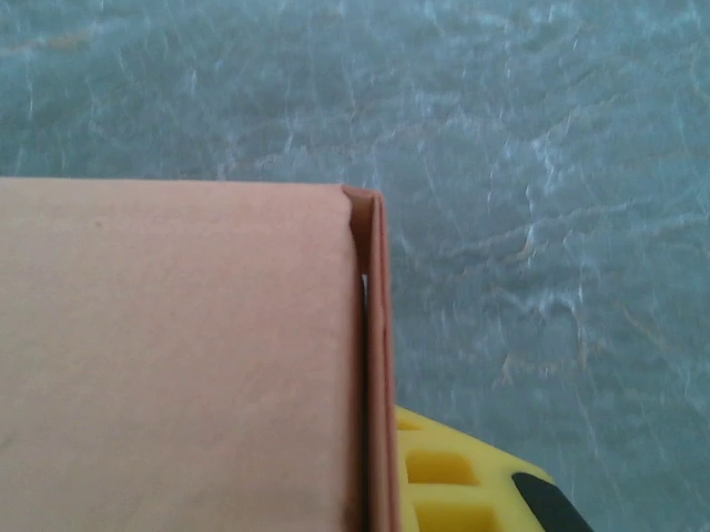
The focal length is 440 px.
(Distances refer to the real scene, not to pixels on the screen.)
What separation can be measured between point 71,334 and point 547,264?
6.70 inches

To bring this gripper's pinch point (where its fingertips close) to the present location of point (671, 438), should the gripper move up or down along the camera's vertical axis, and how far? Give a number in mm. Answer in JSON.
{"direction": "down", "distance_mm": 30}

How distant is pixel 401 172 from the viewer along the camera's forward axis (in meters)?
0.196

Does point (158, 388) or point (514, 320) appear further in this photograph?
point (514, 320)

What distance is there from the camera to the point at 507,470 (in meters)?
0.064

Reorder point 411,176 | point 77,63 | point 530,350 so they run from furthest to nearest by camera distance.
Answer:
point 77,63 → point 411,176 → point 530,350

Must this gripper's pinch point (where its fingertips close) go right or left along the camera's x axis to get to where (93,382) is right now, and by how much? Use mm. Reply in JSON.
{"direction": "left", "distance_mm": 36}

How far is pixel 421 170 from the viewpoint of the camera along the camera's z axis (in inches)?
7.74

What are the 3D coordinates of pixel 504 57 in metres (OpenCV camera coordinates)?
(0.073, -0.103, 0.217)

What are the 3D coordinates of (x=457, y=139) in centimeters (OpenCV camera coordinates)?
(4.6, -5.7, 20.2)

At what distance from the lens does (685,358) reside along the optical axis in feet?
0.553

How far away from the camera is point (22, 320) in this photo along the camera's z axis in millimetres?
62

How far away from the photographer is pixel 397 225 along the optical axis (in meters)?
0.188

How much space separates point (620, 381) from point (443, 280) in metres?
0.078

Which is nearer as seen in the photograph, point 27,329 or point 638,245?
point 27,329

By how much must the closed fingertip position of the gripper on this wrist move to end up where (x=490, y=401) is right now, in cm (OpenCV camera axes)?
(5.0, 1.8, 7.1)

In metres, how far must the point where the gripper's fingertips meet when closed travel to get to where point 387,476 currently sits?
0.032

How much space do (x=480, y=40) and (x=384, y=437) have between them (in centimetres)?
21.6

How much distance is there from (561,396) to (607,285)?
0.166ft

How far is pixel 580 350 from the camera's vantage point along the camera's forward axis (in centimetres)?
17.0

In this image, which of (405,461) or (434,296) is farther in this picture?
(434,296)

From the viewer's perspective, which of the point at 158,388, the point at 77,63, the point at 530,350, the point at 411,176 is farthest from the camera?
the point at 77,63

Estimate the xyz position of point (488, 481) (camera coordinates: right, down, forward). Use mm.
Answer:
(18, 31, 61)

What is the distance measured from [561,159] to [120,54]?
224 millimetres

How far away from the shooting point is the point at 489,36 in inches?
8.71

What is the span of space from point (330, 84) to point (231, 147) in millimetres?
58

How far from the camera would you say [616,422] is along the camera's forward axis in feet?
0.529
